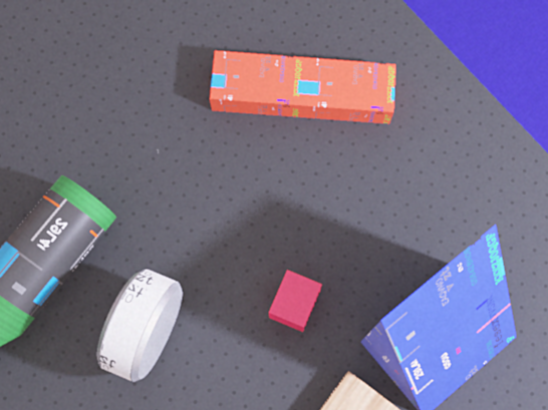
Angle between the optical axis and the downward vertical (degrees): 16
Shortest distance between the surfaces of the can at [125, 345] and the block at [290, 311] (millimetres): 73
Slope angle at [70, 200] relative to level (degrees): 2
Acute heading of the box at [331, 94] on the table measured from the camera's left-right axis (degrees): 4
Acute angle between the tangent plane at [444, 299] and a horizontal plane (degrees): 60
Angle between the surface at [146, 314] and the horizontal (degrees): 9
